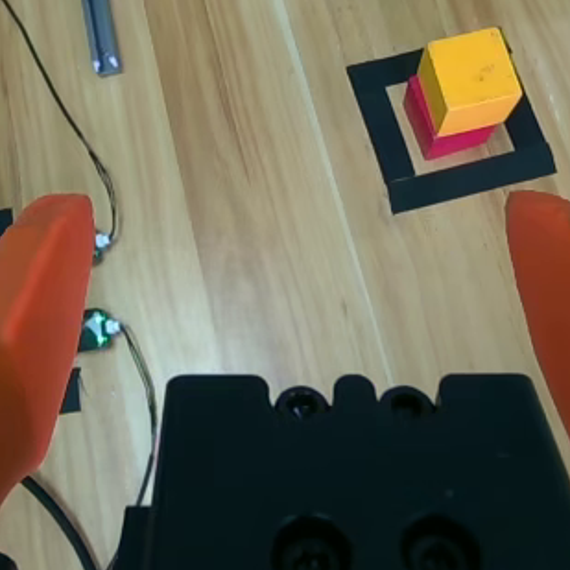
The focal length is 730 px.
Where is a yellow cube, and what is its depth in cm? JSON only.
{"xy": [467, 74], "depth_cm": 37.2}
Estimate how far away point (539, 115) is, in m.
0.445
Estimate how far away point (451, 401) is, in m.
0.080
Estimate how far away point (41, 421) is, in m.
0.110
